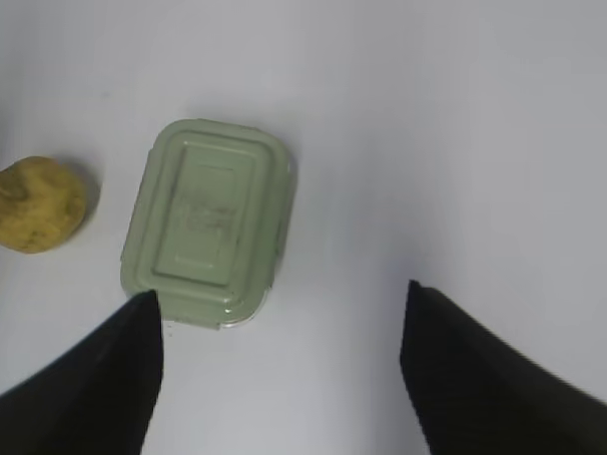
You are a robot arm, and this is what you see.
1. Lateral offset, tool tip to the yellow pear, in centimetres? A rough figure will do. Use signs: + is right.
-17
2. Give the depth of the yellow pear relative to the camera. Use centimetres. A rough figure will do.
35
